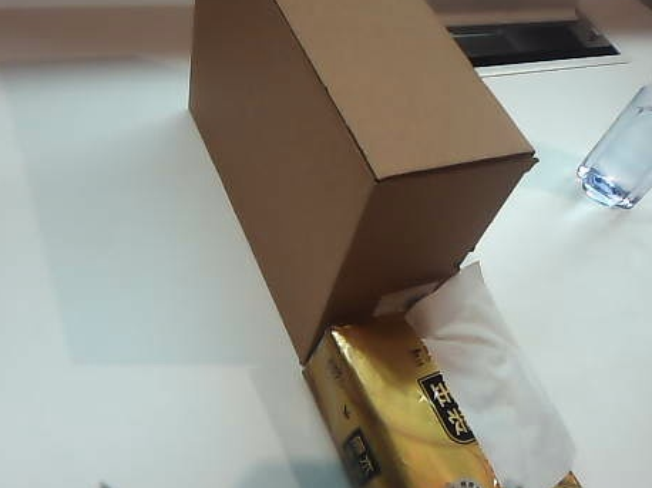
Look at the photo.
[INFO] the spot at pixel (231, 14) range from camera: 386 mm
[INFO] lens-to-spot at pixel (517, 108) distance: 636 mm
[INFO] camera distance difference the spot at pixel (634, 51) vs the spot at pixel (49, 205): 341 mm
